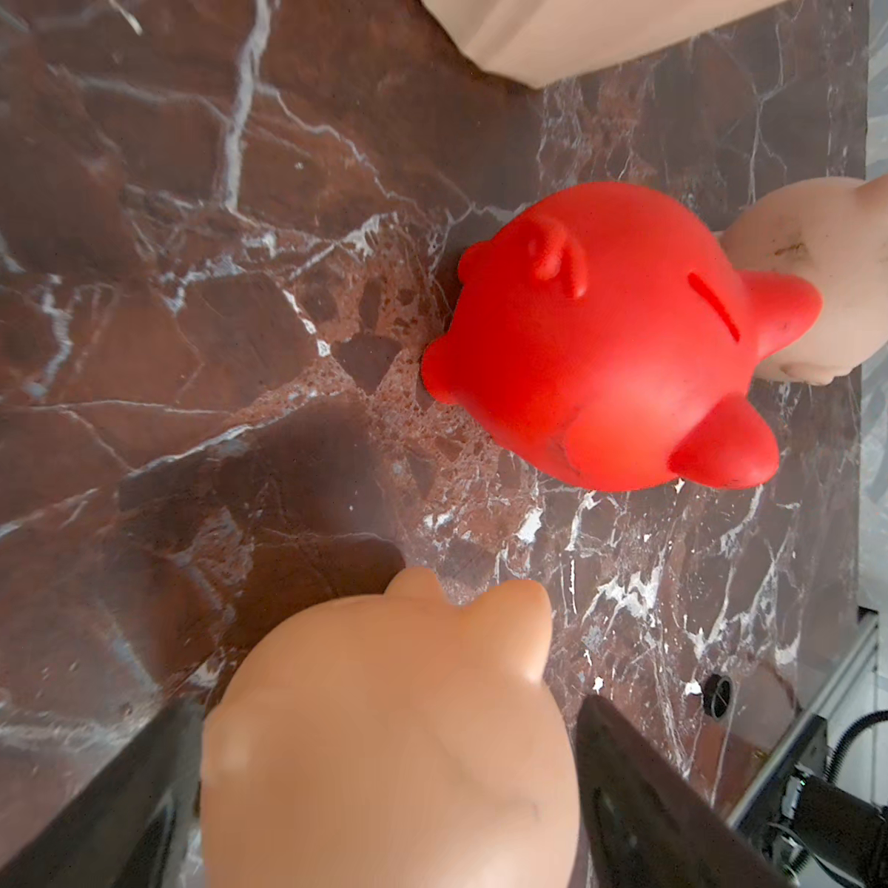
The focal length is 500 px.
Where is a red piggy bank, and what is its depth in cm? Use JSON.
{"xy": [603, 346], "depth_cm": 15.4}
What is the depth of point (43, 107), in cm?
14.2
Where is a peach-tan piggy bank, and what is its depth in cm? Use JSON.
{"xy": [829, 229], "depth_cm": 27.7}
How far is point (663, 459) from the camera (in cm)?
17.5
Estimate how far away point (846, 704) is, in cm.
61.7
